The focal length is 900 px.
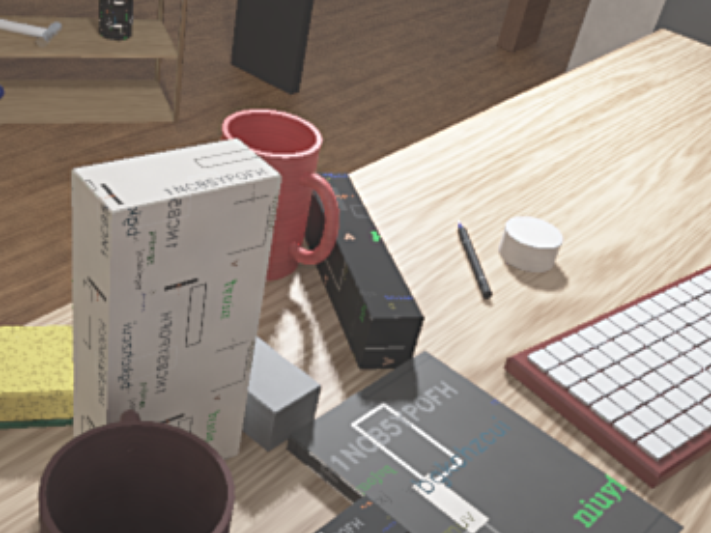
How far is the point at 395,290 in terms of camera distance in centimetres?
62.4

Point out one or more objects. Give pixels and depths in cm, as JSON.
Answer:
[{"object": "mug", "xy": [132, 518], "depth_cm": 43.5}, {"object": "box", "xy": [170, 286], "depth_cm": 41.9}, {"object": "keyboard", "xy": [684, 365], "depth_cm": 66.5}, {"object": "book", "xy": [491, 504], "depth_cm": 52.2}]

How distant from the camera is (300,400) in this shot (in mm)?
536

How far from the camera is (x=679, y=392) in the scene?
637mm

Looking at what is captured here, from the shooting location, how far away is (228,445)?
20.44 inches

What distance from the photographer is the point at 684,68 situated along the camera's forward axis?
1.264 meters

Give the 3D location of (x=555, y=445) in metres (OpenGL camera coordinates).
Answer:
(0.127, -0.114, -0.575)

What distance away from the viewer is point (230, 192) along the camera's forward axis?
41.1cm

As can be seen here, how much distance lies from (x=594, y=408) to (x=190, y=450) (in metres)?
0.309

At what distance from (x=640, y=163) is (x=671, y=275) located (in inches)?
8.56

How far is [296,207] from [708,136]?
625mm

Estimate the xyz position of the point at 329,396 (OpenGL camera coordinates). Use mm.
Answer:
(-17, -86, -590)

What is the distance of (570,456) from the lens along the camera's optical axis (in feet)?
1.867

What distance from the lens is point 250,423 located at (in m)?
0.540
